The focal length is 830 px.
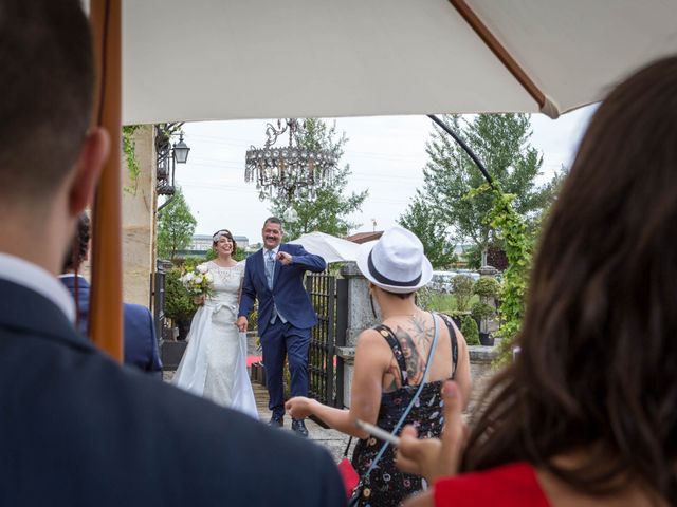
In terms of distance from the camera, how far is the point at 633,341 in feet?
3.27

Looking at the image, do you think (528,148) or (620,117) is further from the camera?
(528,148)

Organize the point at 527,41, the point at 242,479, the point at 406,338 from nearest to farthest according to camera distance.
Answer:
the point at 242,479, the point at 527,41, the point at 406,338

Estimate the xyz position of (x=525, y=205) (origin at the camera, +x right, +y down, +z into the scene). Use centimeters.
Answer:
(1247, -322, 5575)

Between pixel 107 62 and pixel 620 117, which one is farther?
pixel 107 62

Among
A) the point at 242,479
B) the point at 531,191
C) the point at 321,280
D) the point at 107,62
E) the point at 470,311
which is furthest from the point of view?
the point at 531,191

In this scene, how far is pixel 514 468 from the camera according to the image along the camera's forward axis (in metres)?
1.04

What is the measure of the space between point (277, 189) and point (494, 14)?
47.0 feet

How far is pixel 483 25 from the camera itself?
2688 millimetres

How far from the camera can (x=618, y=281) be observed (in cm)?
102

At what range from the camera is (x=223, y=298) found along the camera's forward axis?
395 inches

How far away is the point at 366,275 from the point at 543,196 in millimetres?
1580

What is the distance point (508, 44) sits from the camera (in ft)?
9.02

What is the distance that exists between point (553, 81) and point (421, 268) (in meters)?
0.94

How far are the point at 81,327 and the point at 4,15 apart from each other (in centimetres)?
155

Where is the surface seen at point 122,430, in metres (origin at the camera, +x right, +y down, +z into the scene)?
(-0.22, 0.18, 0.85)

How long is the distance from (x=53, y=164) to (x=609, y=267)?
0.66 metres

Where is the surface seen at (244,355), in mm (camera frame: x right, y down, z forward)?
(-1104, 1204, 9844)

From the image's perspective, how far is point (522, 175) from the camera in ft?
186

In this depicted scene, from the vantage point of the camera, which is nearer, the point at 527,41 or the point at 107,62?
the point at 107,62

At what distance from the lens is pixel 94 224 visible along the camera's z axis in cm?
171

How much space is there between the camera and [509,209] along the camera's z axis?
7.98 m

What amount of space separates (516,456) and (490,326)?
61.9 ft
